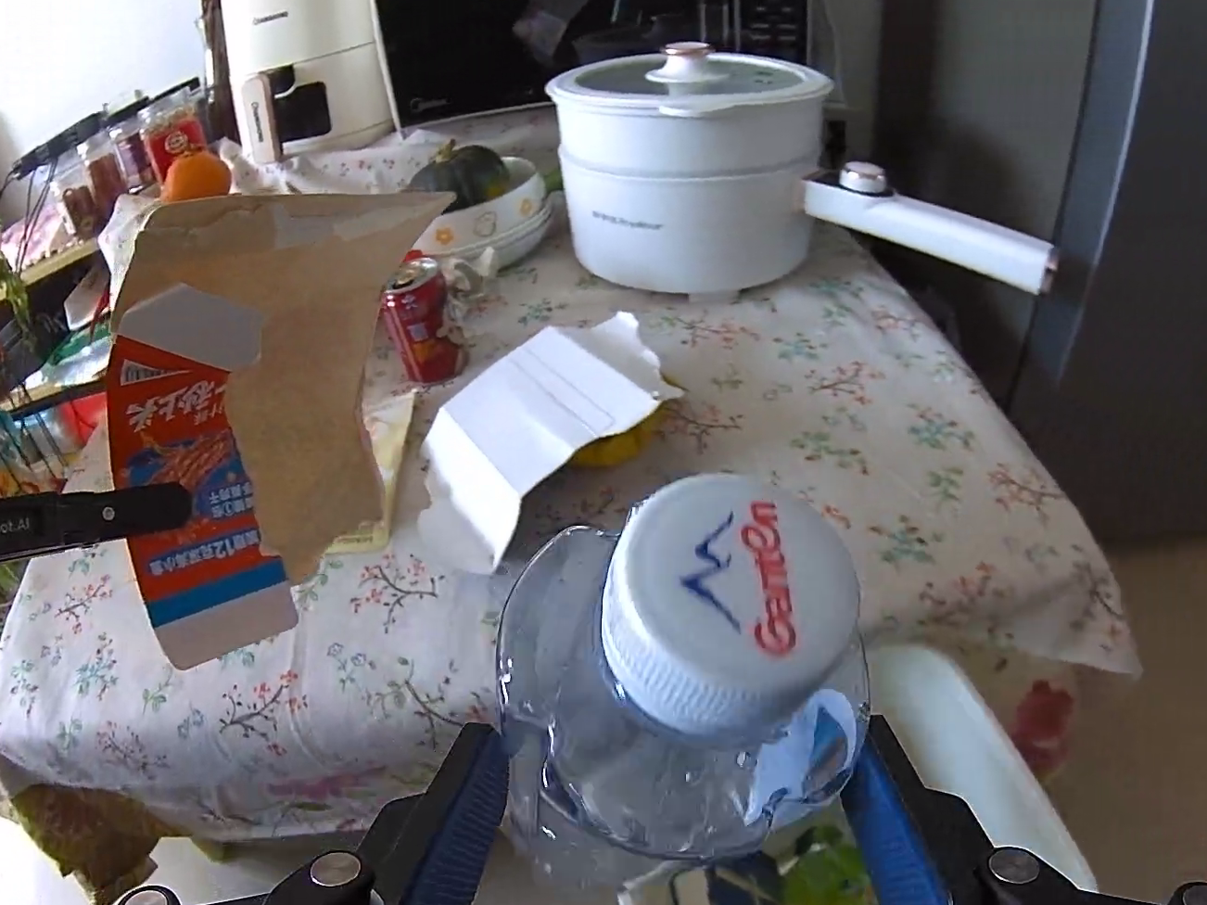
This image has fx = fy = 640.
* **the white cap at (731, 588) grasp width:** 3.6cm.
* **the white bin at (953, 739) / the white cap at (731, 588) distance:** 32.9cm.
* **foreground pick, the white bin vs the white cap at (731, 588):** The white cap.
